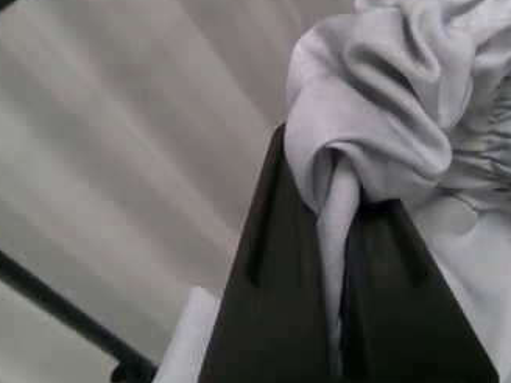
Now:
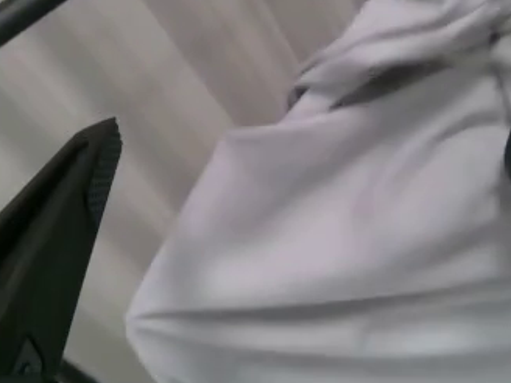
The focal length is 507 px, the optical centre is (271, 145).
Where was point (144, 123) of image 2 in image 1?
[152, 89]
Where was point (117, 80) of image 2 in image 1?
[126, 44]
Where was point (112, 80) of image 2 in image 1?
[121, 44]
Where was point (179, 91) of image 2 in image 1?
[188, 56]
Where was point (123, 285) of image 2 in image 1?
[132, 248]
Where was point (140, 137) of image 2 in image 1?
[149, 103]
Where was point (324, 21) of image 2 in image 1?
out of view
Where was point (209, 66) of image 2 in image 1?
[218, 31]
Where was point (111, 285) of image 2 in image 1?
[120, 248]
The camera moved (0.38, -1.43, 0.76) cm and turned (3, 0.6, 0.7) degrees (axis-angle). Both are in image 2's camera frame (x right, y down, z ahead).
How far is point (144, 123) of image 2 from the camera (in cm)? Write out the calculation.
In image 1: (152, 89)
Lens distortion: small
With the camera's turn undone = (152, 89) rotated by (-3, -0.6, -0.7) degrees = (146, 117)
Disparity in y = 117 - 123 = -6 px, too small to triangulate
Depth by eye ≈ 107.2 cm
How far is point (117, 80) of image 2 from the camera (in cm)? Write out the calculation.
In image 1: (126, 44)
Lens distortion: small
With the camera's turn undone = (126, 44) rotated by (-3, -0.6, -0.7) degrees = (121, 73)
Disparity in y = 73 - 80 = -7 px, too small to triangulate
Depth by eye ≈ 101.0 cm
